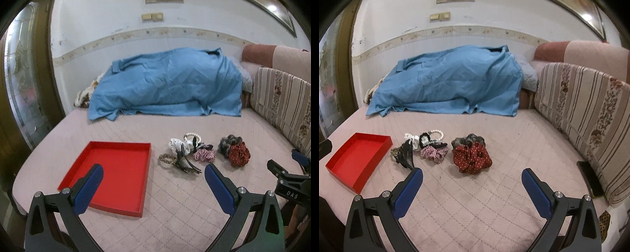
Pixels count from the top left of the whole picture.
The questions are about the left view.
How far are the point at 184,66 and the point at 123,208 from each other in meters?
0.697

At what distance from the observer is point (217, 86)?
59.8 centimetres

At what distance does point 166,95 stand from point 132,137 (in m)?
0.308

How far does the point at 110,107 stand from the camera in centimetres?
66.0

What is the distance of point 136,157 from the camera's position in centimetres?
37.3

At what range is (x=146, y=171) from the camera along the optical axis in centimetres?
28.9

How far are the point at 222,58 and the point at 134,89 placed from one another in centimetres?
63.7

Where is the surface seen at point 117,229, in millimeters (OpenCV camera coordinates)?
(-80, 213, 179)

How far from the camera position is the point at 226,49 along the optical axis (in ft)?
2.343

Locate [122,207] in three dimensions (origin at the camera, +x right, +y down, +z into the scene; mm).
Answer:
(-74, 180, 225)

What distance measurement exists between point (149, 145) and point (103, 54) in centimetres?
92.8

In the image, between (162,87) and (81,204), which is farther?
(162,87)

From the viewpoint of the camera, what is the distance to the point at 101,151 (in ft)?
1.306

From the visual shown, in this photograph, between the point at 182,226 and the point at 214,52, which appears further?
the point at 214,52

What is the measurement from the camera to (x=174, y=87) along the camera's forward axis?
2.001 feet

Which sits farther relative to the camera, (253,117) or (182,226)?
(253,117)

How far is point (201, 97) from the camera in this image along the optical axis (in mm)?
615
